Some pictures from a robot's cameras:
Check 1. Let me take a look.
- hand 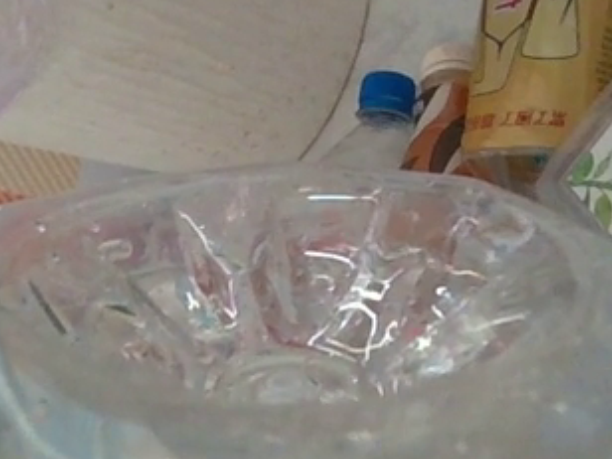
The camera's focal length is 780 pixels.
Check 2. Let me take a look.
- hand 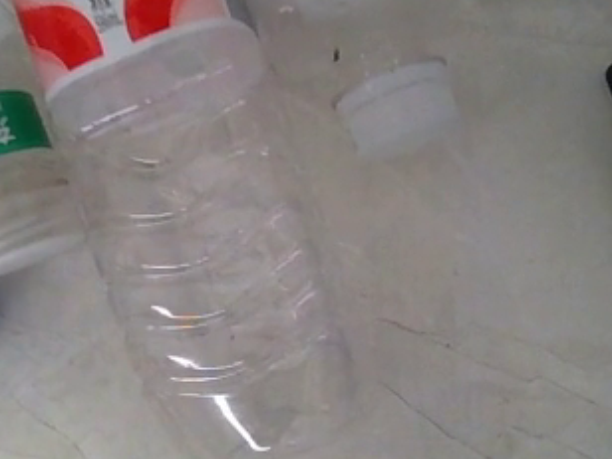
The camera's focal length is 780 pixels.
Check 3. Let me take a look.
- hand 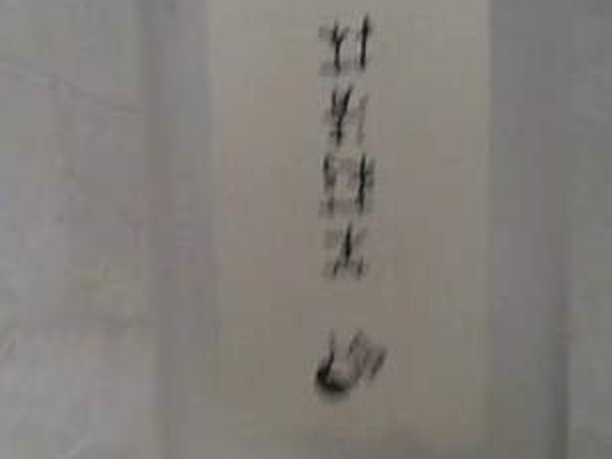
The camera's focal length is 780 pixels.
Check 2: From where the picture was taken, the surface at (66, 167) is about 0.23 metres away.
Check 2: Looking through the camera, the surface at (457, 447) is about 0.24 metres away.
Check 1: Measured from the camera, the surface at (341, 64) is 0.51 metres away.
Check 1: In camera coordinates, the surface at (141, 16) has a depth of 0.43 metres.
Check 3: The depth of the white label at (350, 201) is 0.10 metres.
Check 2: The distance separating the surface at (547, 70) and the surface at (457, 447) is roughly 0.12 metres.
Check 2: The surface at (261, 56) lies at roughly 0.22 metres from the camera.
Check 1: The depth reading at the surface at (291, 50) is 0.49 metres.
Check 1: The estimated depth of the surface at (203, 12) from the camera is 0.45 metres.
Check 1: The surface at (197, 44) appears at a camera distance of 0.46 metres.
